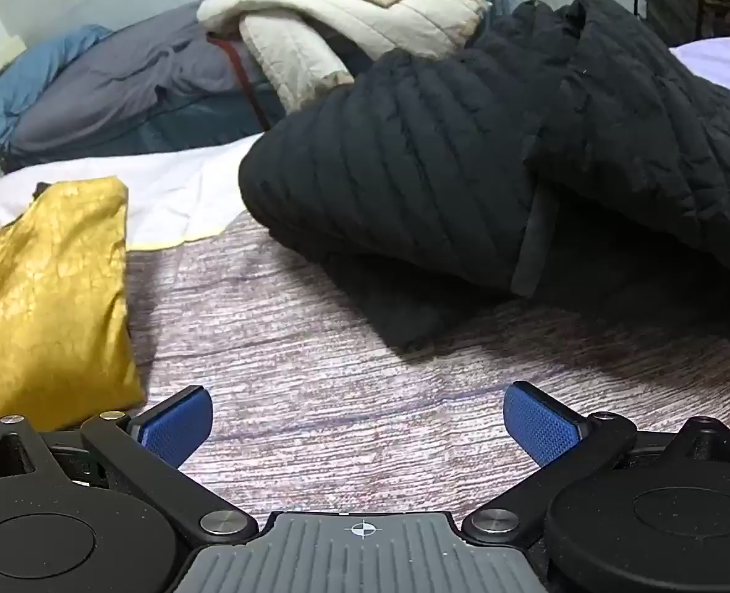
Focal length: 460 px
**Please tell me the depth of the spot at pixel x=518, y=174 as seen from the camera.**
about 24.8 centimeters

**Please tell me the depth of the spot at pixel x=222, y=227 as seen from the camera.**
about 48.1 centimeters

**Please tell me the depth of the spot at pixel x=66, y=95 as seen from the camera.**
about 110.6 centimeters

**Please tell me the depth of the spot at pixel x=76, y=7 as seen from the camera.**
about 143.4 centimeters

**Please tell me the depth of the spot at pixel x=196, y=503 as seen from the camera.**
about 7.0 centimeters

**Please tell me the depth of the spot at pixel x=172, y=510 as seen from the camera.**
about 6.7 centimeters

